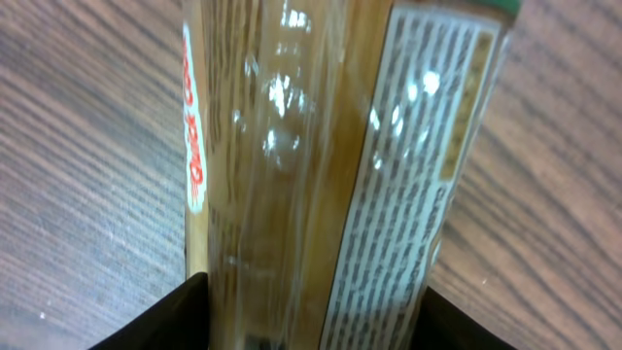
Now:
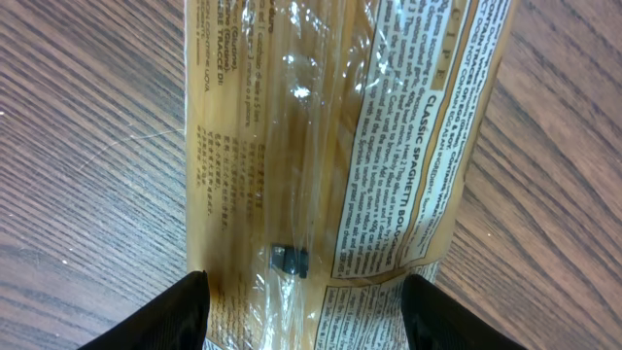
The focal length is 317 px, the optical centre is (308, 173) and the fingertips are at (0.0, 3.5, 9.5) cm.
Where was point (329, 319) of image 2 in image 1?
out of view
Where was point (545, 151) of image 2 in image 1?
[538, 198]
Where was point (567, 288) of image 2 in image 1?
[567, 334]
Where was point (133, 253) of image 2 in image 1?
[115, 306]
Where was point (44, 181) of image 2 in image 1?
[21, 235]
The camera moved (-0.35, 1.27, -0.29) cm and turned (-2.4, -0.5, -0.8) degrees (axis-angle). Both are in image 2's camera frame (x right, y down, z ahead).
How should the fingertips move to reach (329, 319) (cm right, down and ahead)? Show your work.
Match in image 1: out of view, so can't triangulate
Depth ≈ 9.3 cm
Right of the camera = (x - centre x) · depth / focal length = (329 - 308) · 9.3 / 317 = 0.6 cm
Down from the camera = (y - centre y) · depth / focal length = (319 - 173) · 9.3 / 317 = 4.3 cm
From the fingertips = (right, down, depth) - fingertips = (0.6, 4.3, 9.3) - (0.0, 3.5, 9.5) = (0.6, 0.8, -0.2) cm
Between the fingers? yes
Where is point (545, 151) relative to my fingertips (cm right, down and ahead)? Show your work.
Match in image 1: (538, 198)
Lens distortion: small
With the camera's turn undone = (538, 198) rotated by (2.4, 0.5, 0.8) degrees = (541, 188)
Parallax in y = 188 - 151 = 37 px
Pixels from centre = 188 - 173 = 15 px
Depth = (focal length · move down - pixels from centre · move ahead) / parallax = (317 · 1.27 - 15 · (-0.29)) / 37 = (402.59 - (-4.35)) / 37 = 406.94 / 37 = 11.0 cm
Right of the camera ≈ 8.4 cm
Down from the camera ≈ -0.8 cm
From the fingertips = (right, down, depth) - fingertips = (8.4, -0.8, 11.0) - (0.0, 3.5, 9.5) = (8.4, -4.3, 1.5) cm
Between the fingers? no
